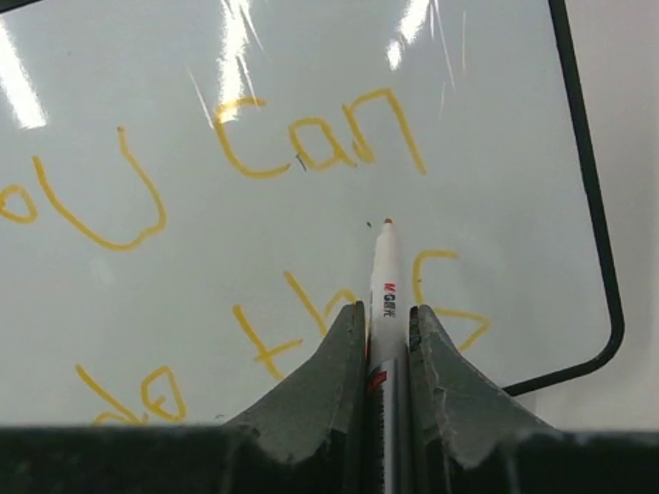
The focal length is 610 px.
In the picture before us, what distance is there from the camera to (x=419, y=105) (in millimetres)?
222

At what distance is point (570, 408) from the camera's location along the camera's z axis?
0.282 metres

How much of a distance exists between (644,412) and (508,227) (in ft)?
0.395

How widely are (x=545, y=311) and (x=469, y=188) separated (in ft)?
0.210

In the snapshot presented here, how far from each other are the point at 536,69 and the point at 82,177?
0.565 feet

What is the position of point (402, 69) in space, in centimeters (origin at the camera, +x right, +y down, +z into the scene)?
(2.7, -6.4, 21.8)

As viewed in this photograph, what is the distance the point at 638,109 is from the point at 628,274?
0.409 feet

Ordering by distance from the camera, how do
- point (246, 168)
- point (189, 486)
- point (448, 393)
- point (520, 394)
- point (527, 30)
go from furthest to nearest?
1. point (520, 394)
2. point (246, 168)
3. point (527, 30)
4. point (448, 393)
5. point (189, 486)

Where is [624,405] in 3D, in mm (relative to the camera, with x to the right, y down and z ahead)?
(141, 76, 276)

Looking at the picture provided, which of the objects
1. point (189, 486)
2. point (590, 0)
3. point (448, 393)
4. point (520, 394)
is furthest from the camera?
point (590, 0)

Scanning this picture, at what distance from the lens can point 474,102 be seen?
22.1 centimetres

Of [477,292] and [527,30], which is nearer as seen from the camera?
[527,30]

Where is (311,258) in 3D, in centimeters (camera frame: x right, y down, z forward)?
(-0.6, 0.5, 24.4)

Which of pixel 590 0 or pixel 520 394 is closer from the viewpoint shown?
pixel 520 394

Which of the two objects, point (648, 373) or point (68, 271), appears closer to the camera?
point (68, 271)

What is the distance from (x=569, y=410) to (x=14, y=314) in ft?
0.807

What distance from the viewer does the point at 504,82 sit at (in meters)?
0.218

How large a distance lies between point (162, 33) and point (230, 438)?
20.4 cm

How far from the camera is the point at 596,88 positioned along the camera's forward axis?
1.275 ft

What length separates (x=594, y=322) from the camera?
0.250m

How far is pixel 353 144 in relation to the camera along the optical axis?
22.8 centimetres

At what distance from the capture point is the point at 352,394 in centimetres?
9.2

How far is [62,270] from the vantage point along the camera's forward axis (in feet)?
0.817
